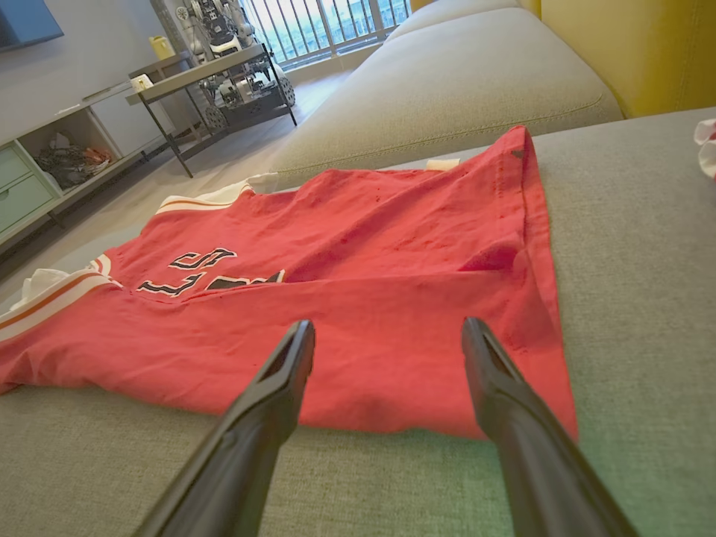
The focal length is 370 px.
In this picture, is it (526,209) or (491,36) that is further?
(491,36)

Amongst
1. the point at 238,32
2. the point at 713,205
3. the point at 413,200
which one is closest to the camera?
the point at 713,205

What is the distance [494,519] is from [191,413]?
148mm

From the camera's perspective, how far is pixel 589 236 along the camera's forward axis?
7.31 inches

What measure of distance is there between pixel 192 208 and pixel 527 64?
0.572 m

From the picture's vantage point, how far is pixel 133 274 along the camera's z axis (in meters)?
0.322

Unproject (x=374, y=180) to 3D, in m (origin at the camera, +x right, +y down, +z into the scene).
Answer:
(0.014, -0.071, 0.304)

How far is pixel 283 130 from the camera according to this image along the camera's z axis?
2392 mm

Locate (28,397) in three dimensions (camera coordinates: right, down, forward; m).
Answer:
(-0.220, 0.086, 0.245)

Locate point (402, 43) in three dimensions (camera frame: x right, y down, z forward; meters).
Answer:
(0.139, -0.692, 1.175)

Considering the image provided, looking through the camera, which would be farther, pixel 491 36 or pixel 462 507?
pixel 491 36

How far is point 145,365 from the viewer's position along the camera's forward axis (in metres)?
0.194

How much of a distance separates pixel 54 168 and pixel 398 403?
9.057 feet

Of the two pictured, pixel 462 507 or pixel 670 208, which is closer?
pixel 462 507

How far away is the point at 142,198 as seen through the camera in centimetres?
212.4

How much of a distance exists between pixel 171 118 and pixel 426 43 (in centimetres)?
237.5

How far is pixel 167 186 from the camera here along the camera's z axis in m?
2.152

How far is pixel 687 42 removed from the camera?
376 mm

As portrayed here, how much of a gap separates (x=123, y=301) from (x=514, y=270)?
24.4 cm

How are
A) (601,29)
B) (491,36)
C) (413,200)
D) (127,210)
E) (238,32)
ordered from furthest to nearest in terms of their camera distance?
(238,32) → (127,210) → (491,36) → (601,29) → (413,200)

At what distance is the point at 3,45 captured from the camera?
2.108 metres

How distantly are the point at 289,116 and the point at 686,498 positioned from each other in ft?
9.361

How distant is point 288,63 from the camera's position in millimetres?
3886
